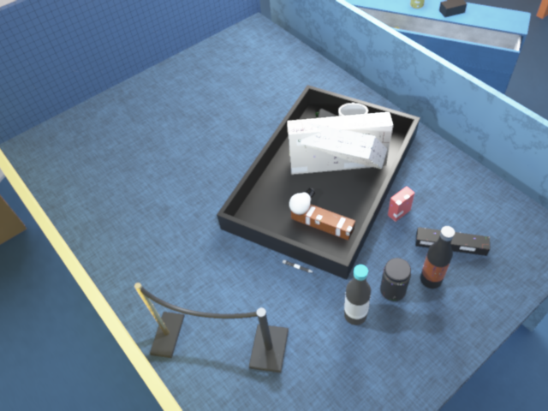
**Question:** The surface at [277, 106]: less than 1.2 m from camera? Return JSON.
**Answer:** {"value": false}

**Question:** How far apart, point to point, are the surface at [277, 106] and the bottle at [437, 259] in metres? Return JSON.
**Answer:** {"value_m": 0.84}

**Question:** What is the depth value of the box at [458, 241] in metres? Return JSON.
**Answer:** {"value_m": 1.39}

